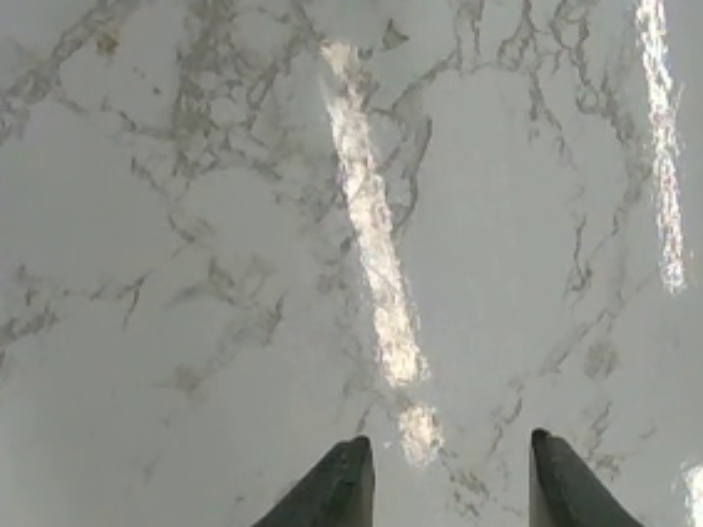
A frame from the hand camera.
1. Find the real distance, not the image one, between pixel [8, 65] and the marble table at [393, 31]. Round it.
Roughly 0.10 m.
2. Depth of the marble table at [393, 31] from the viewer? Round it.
Roughly 0.27 m.
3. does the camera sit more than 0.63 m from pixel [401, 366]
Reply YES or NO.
NO.
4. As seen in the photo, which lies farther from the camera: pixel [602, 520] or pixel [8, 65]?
Pixel [8, 65].
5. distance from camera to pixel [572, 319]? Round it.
Roughly 0.31 m.
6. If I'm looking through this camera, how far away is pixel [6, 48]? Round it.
Roughly 0.24 m.
